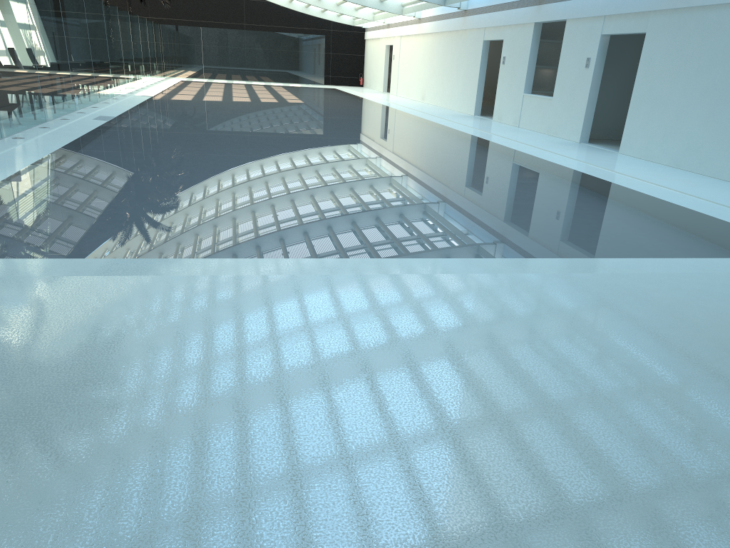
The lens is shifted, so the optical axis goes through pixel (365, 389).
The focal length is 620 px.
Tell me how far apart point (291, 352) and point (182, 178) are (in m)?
5.81

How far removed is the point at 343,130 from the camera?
14.9 m

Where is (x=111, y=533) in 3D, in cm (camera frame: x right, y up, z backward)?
(-86, -49, -211)

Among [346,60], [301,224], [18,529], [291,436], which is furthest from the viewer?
[346,60]

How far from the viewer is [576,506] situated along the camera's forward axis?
237cm

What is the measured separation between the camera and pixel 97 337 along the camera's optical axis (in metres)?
3.50

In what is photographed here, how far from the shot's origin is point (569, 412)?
3033 mm

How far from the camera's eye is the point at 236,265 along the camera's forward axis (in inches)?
195

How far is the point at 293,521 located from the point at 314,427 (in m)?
0.64

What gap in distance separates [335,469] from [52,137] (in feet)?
36.5

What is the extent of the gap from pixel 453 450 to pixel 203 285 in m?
2.51

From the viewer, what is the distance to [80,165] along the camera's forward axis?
866 cm

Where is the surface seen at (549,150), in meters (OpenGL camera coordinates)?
(3.92, 5.07, -13.17)

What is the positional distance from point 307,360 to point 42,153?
834 cm

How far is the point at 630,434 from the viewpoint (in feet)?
9.44

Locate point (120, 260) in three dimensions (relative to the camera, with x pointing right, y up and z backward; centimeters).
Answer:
(-194, 103, -493)

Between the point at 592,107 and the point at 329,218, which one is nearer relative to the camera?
the point at 329,218

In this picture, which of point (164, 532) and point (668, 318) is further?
point (668, 318)

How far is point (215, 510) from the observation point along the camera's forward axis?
7.35 ft

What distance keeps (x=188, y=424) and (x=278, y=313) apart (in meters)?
1.41

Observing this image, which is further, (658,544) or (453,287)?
(453,287)

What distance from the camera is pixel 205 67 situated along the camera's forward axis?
35982 mm

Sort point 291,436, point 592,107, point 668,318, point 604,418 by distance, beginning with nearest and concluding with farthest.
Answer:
point 291,436 → point 604,418 → point 668,318 → point 592,107
